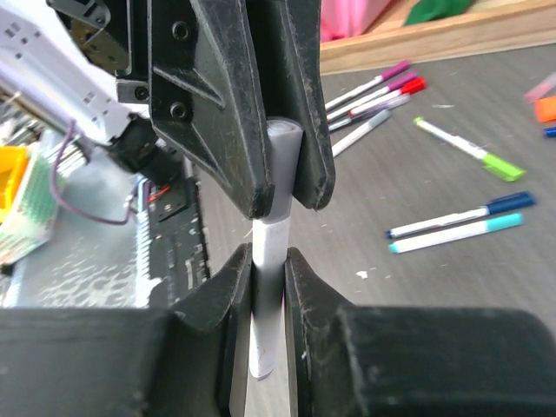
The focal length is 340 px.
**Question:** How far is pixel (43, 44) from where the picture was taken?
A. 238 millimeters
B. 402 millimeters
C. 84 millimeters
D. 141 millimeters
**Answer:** B

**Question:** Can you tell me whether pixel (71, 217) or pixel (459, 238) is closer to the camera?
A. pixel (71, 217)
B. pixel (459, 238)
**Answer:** B

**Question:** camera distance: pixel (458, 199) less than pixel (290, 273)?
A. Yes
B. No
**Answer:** B

